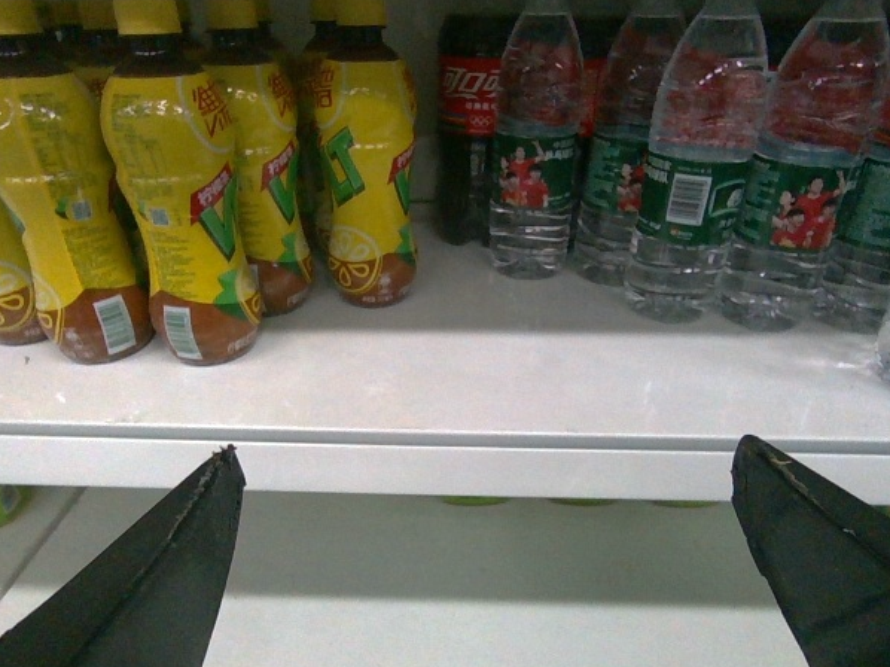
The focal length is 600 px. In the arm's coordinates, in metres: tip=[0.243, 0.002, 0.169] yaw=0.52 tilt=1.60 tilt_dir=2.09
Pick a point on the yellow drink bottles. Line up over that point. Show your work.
Yellow drink bottles: pixel (186, 179)
Spot straight below the gripper: below the picture
Error right in the picture ≈ -0.136 m
Error up in the picture ≈ 0.241 m
Picture right, in the arm's axes = (cos(yaw), sin(yaw)) = (cos(0.52), sin(0.52)) = (0.868, 0.497)
Picture up, in the arm's axes = (-sin(yaw), cos(yaw)) = (-0.497, 0.868)
Move = error right * picture right + error up * picture up = -0.136 * (0.868, 0.497) + 0.241 * (-0.497, 0.868) = (-0.238, 0.142) m
Goal = tip + move = (0.243, 0.002) + (-0.238, 0.142) = (0.005, 0.144) m
Length of the move = sqrt((-0.238)^2 + 0.142^2) = 0.277 m
Lined up to begin with (within 0.02 m)? 0.277 >= 0.02, so no
